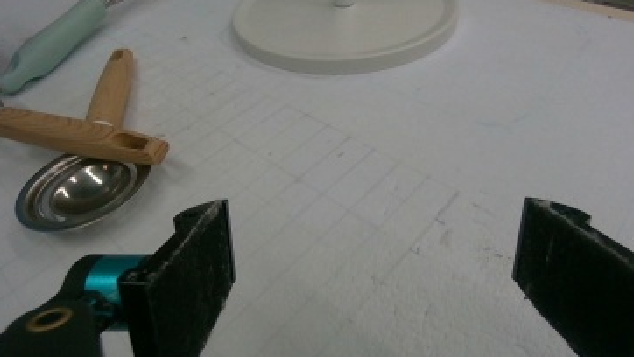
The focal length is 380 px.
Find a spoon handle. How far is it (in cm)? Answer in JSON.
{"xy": [84, 139], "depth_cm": 21.6}
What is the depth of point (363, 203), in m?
0.209
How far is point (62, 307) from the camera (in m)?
0.063
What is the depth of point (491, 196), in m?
0.206
